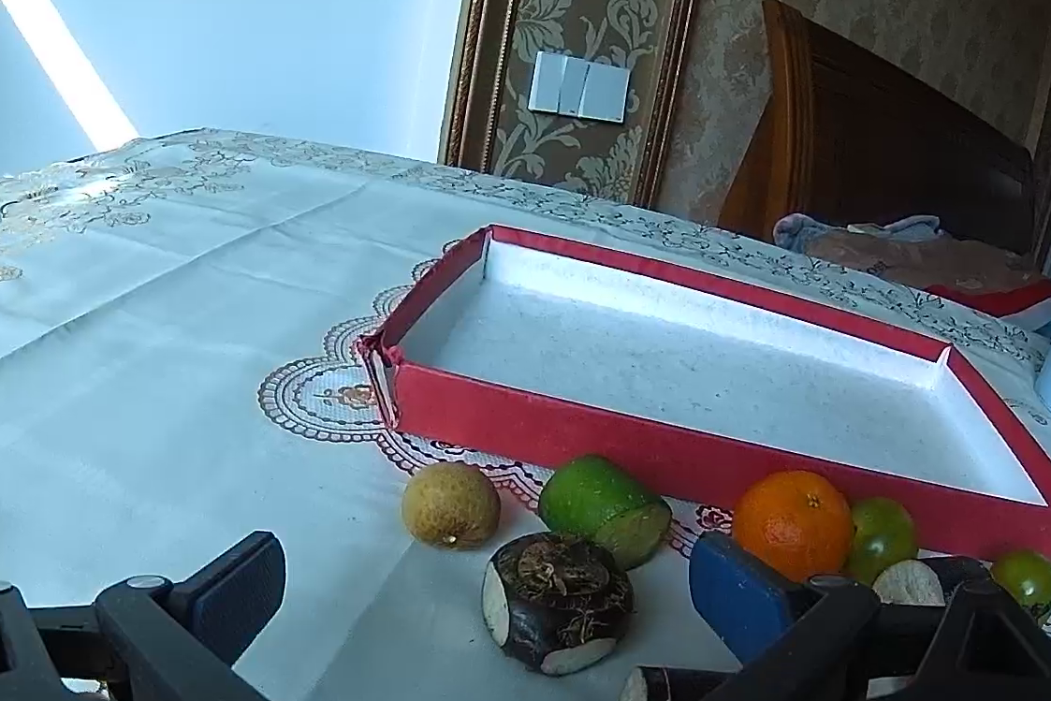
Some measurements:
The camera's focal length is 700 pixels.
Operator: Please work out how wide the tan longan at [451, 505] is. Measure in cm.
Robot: 3.0 cm or so.
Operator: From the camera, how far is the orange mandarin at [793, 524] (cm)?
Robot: Somewhere near 20.9 cm.
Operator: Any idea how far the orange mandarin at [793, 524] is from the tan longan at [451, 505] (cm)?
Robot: roughly 11.0 cm
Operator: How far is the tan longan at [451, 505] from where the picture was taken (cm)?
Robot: The depth is 20.3 cm.
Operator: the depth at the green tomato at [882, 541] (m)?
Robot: Roughly 0.213 m.
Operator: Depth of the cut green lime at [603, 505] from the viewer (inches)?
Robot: Estimated at 8.1 in.
